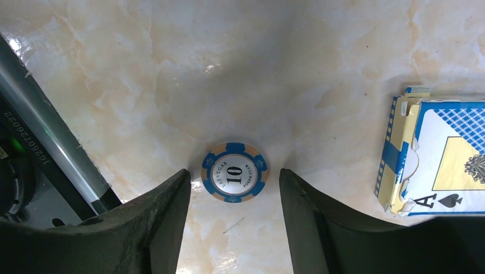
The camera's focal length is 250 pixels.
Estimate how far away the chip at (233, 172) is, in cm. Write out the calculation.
Actual size ≈ 4.0 cm
Endpoints: (201, 172), (268, 172)
Size in the image = 268 − 201 = 67 px
Depth = focal length × actual size / size in the image = 250 × 4.0 / 67 = 14.9 cm
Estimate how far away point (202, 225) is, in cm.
16.4
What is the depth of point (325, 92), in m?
0.133
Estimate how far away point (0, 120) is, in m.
0.130
